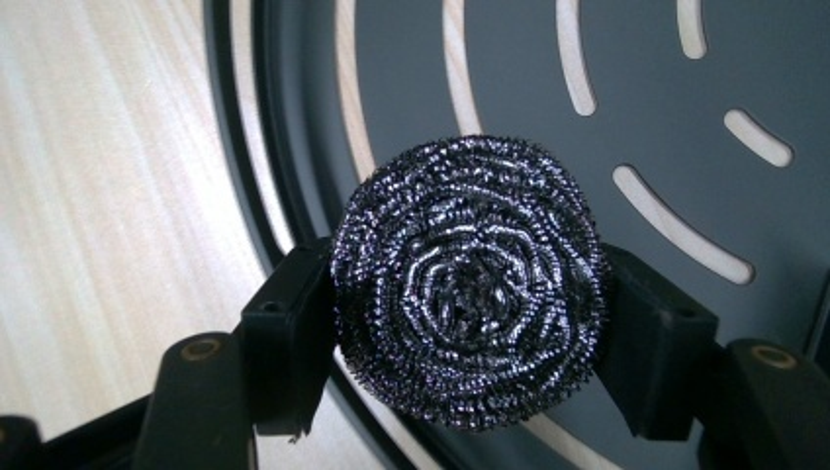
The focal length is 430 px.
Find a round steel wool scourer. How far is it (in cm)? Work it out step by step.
Position in the image: (470, 273)
Opposite edges: (457, 137), (485, 428)
Apparent size = √((485 − 457)² + (428 − 137)²) = 292 px
Real size ≈ 4.6 cm
Distance from the camera = focal length × real size ÷ apparent size = 430 × 4.6 ÷ 292 = 6.8 cm
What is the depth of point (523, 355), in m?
0.065
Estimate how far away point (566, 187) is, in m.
0.068
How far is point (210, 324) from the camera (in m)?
0.162
